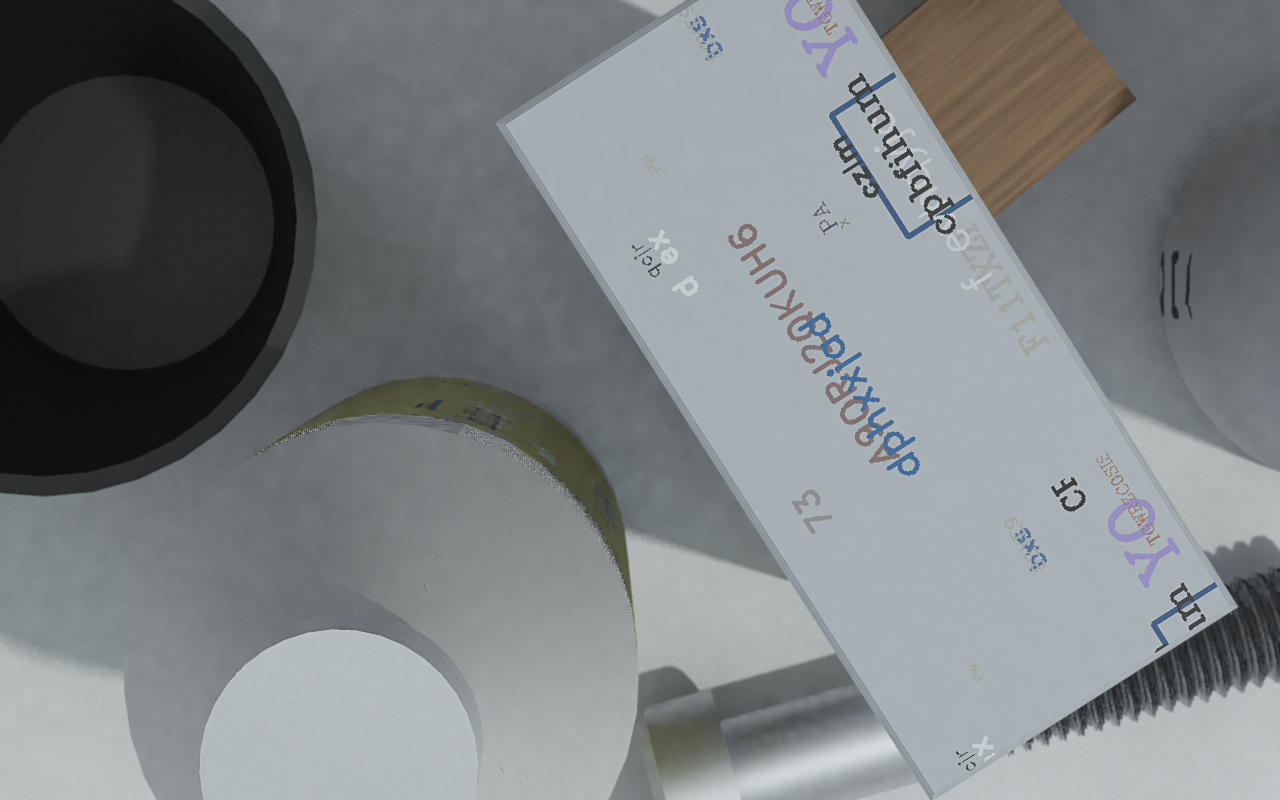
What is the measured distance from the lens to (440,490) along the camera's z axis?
32.5cm

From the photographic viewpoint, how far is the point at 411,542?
1.032 feet

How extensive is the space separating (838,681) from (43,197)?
0.165 meters

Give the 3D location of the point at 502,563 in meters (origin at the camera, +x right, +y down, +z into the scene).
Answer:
(-0.017, 0.020, 0.320)

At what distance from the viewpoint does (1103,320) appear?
46.6 centimetres

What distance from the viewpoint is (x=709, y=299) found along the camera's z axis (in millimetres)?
283

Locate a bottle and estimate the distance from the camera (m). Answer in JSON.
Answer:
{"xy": [393, 611], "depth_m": 0.303}

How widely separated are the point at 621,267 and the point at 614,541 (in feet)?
0.321

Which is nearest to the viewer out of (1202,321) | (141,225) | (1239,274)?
(1239,274)

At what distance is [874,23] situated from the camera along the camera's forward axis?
0.462 metres

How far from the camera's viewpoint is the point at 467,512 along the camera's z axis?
323 mm

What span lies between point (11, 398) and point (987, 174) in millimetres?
162

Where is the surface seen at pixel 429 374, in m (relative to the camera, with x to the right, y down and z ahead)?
(-0.037, -0.004, 0.458)

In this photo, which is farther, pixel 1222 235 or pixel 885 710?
pixel 1222 235

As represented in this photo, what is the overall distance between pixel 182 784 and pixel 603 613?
2.23 inches

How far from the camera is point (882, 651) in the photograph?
285 mm

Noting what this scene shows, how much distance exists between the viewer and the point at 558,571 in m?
0.327
